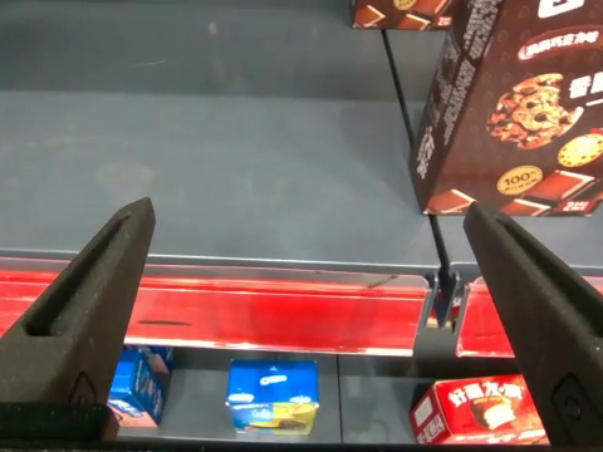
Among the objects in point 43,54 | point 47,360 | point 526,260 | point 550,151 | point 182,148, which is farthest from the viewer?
point 43,54

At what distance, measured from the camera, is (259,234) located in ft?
0.69

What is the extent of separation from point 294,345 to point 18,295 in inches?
5.49

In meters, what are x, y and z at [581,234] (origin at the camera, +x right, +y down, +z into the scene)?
(0.142, 0.004, 0.216)

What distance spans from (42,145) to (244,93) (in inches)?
5.33

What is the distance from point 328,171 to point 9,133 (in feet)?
0.68

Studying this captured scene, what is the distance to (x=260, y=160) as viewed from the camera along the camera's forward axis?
0.25m

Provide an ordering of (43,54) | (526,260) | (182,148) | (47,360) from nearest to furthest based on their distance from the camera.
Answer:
1. (47,360)
2. (526,260)
3. (182,148)
4. (43,54)

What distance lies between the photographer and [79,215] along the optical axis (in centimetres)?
21.5

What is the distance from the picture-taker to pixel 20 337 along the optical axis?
0.07 metres

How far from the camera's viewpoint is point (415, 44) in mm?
341

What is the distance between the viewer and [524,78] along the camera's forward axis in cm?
15.9

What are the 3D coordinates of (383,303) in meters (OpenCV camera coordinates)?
(0.039, 0.037, 0.199)

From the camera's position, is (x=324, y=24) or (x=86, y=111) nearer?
(x=86, y=111)

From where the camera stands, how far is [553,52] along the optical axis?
0.15m

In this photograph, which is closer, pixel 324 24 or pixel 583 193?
pixel 583 193

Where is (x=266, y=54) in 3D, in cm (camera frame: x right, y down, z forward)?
(-2.8, -13.6, 32.4)

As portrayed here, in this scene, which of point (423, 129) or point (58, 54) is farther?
point (58, 54)

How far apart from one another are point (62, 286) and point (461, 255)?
17.7 cm

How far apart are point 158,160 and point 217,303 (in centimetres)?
10.1

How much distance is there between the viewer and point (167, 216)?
21.7 centimetres

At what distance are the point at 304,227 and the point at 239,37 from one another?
208 mm

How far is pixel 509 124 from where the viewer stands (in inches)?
6.90
